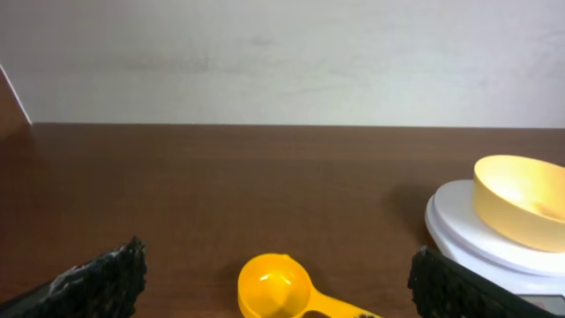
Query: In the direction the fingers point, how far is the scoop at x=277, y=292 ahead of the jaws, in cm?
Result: That'd be 11.3 cm.
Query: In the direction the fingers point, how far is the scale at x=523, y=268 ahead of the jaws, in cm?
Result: That'd be 12.1 cm.
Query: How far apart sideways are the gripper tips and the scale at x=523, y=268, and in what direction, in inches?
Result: Maybe 8.7 in to the right.
